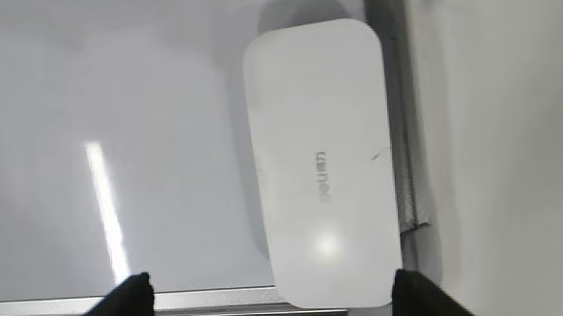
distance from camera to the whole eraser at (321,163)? Estimated at 21.2 cm.
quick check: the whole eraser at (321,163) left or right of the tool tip Looks like right.
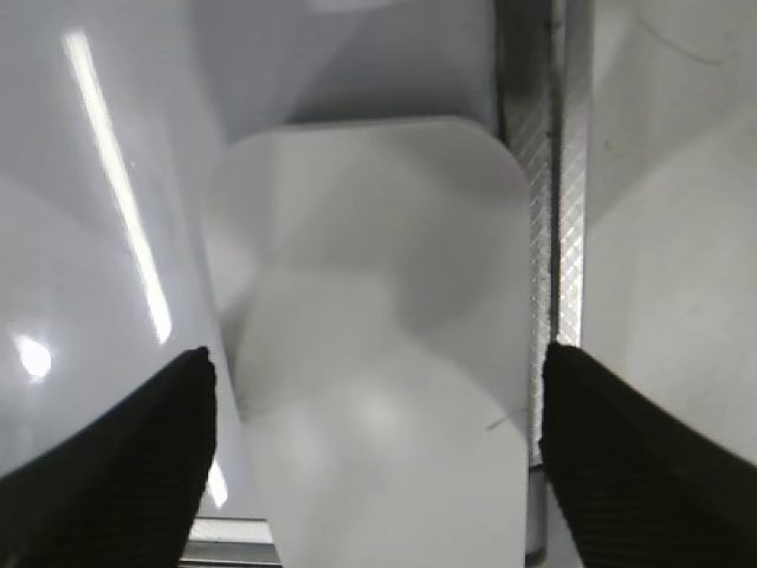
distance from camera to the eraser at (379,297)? Estimated at 11.3 cm.
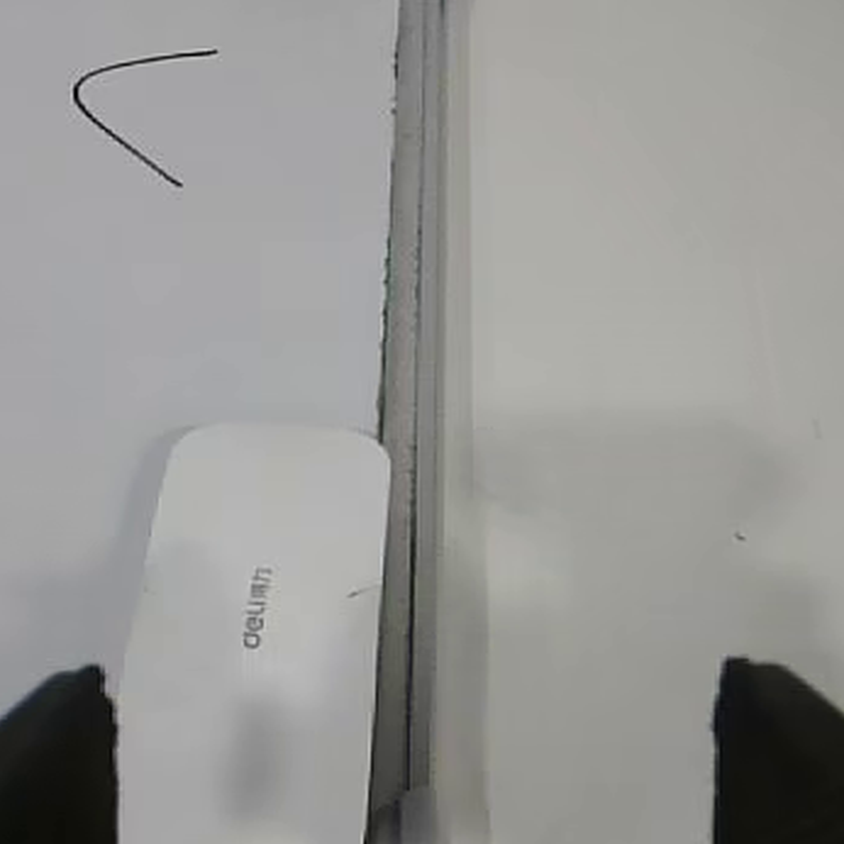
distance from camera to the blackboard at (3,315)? Estimated at 39.9 cm.
